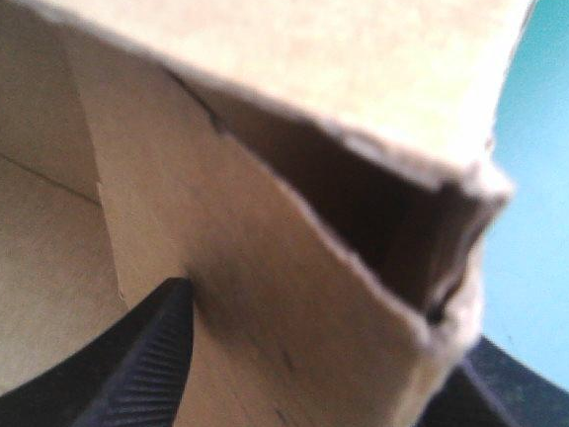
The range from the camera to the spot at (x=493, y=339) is 24 cm.
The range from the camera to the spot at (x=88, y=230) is 27 cm.
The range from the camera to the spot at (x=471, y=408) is 8 cm.
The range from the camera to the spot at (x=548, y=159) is 29 cm.
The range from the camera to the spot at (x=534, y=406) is 7 cm.
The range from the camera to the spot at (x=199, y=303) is 13 cm.
